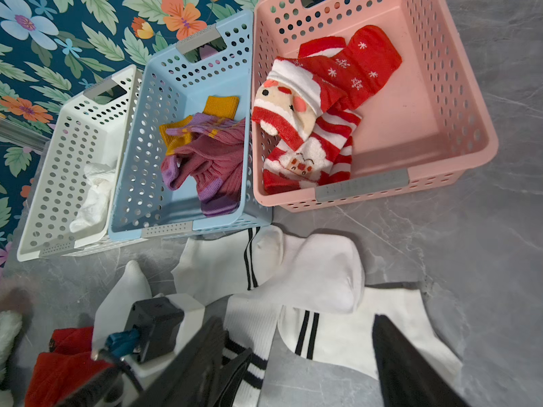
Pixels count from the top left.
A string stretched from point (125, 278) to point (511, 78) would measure 22.8 inches.
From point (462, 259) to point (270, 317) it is 8.5 inches.
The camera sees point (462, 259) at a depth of 8.3 inches.
